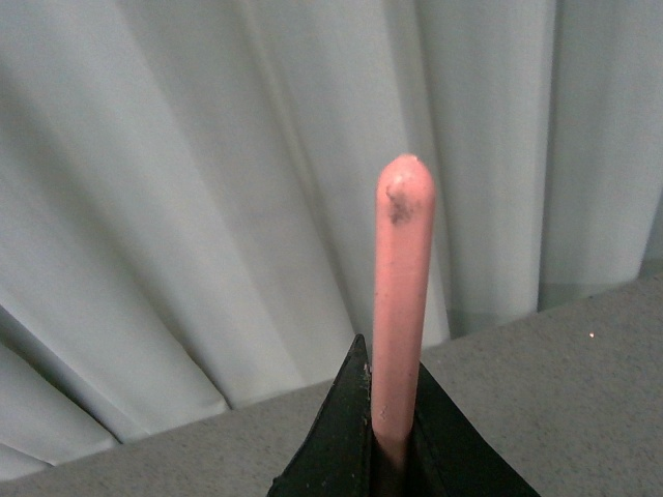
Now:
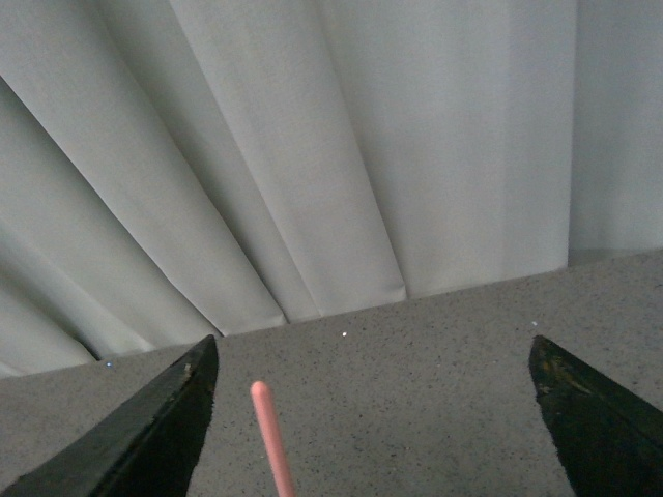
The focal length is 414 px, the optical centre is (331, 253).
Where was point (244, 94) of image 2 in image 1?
[1, 276]
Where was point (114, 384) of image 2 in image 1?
out of view
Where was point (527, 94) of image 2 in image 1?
[262, 253]
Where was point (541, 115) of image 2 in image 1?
[282, 265]
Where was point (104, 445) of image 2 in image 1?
on the gripper
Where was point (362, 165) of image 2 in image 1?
[144, 310]
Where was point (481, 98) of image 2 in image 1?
[226, 257]
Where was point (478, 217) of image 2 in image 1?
[264, 340]
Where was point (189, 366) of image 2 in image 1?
on the gripper
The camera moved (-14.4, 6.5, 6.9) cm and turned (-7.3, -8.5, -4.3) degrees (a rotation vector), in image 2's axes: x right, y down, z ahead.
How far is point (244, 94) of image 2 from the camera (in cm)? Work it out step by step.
Match in image 1: (1, 276)
Lens distortion: small
Without the rotation = (1, 276) rotated by (7.3, 8.5, 4.3) degrees = (91, 203)
Shift in x = 91 − 244 = -153 px
Pixels from centre = 91 − 331 = -240 px
Depth = (focal length × move right − pixels from centre × move ahead) / shift = (414 × (-14.4) − (-240) × 6.9) / (-153) = (-5961.6 − (-1656)) / (-153) = -4305.6 / (-153) = 28.1 cm
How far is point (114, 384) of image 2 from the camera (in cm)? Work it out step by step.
Match in image 1: out of view, so can't triangulate
Estimated depth ≈ 49.4 cm
